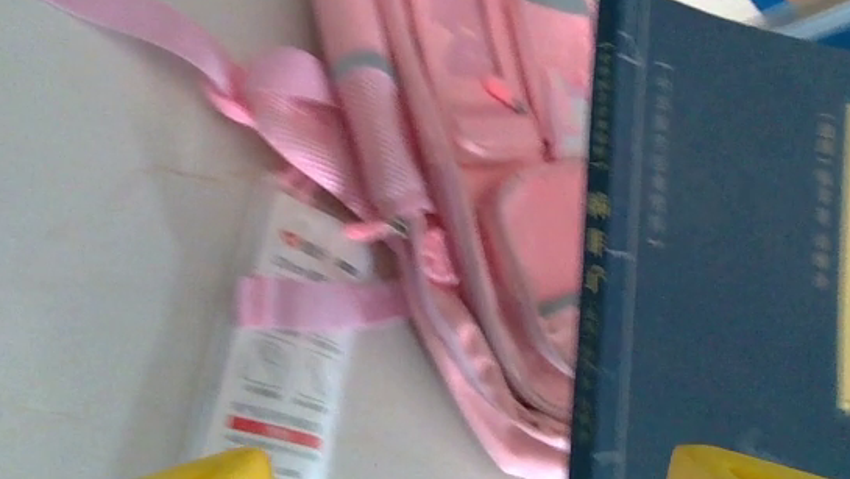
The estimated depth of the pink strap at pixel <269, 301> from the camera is 31 cm.
